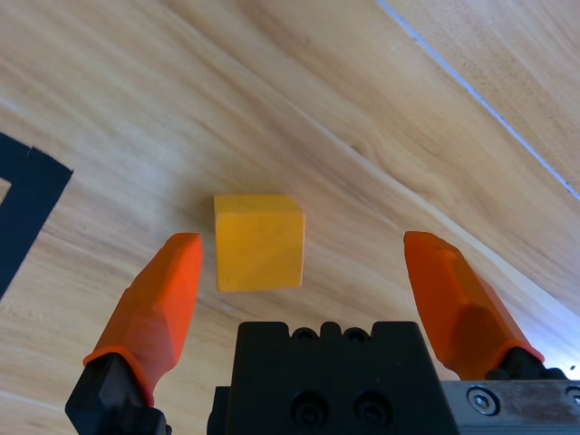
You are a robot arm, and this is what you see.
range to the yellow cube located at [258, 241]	16.0 cm
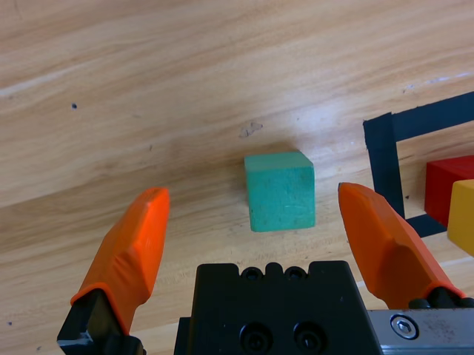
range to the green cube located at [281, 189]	17.3 cm
